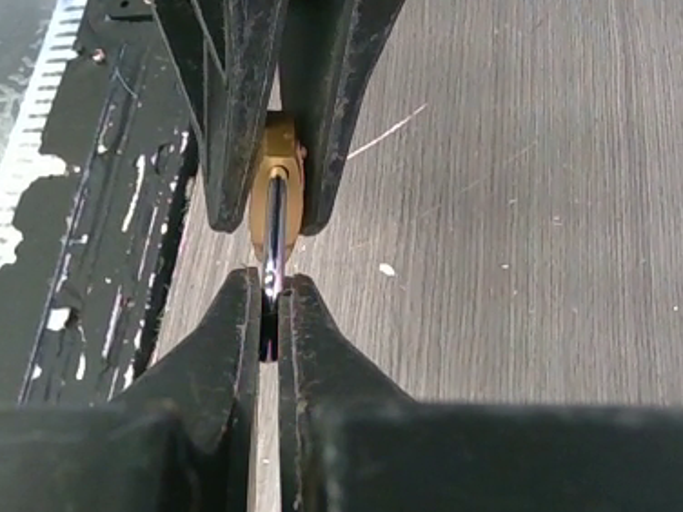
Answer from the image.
**In this image, is the spot at pixel column 206, row 291 over 200 mm away from the camera?**
yes

**Find the difference in distance from the camera, the spot at pixel column 386, row 276 versus the spot at pixel column 220, row 53.**
183 mm

**Which is farther out, the spot at pixel column 382, row 285 or the spot at pixel column 638, row 498?**
the spot at pixel column 382, row 285

**camera to the spot at pixel column 75, row 220 distance pls**
410 mm

**How far back from the lens is the spot at pixel column 449, row 157?**
377 mm

**Can you measure the spot at pixel column 206, row 291 to the spot at pixel column 75, row 220?**
99 mm

